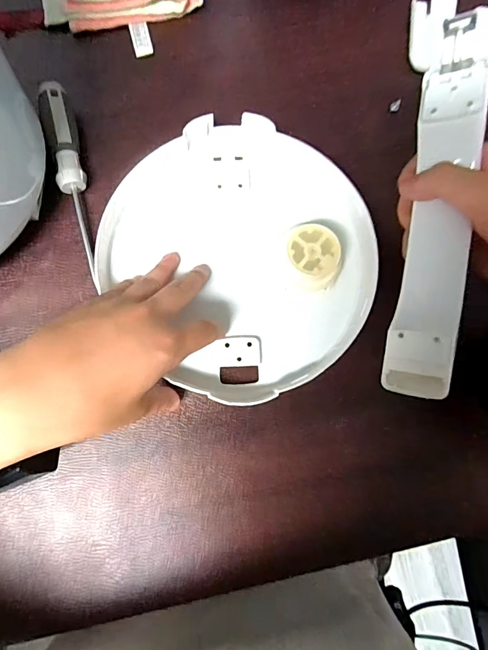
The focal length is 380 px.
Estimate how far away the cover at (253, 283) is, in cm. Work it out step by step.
Edges: (155, 149), (329, 367)
True size ≈ 21.5 cm
Size in pixels = √((329 − 155)² + (367 − 149)²) = 279 px
Distance from the camera = focal length × true size ÷ size in pixels = 380 × 21.5 ÷ 279 = 29.3 cm
